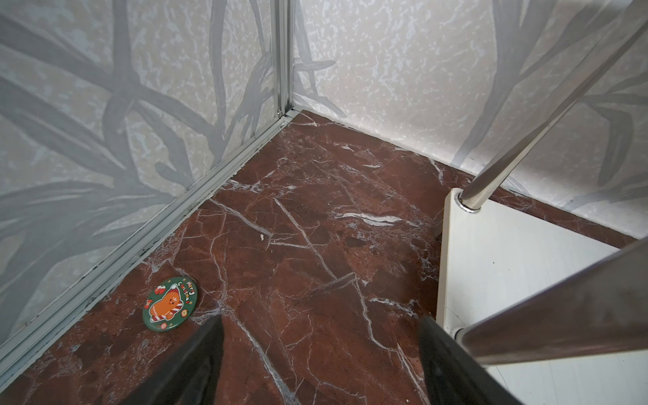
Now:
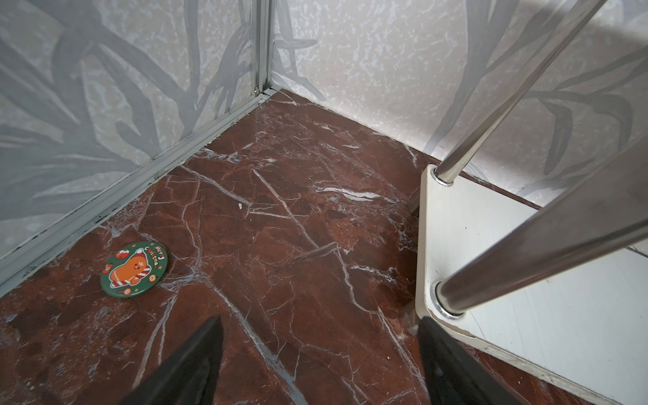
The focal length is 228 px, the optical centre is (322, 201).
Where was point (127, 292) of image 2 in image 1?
[163, 326]
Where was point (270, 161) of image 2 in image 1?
[291, 188]
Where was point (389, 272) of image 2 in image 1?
[410, 305]
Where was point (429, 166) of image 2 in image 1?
[454, 190]
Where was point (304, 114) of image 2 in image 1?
[325, 135]
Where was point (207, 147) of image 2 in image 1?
[232, 178]
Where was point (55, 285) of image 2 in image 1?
[108, 318]
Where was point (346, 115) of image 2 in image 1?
[367, 130]
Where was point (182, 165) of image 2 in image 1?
[211, 198]
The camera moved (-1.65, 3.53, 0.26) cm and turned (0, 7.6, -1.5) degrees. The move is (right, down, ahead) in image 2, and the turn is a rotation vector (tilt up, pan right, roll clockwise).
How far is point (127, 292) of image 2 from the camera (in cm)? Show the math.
Same point in image 1: (163, 326)
Lens distortion: small, but non-square pixels can throw off triangulation
Depth ≈ 19.1 cm
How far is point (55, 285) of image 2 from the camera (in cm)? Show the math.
Same point in image 1: (108, 318)
Lens distortion: small, but non-square pixels can throw off triangulation
Depth ≈ 18.8 cm
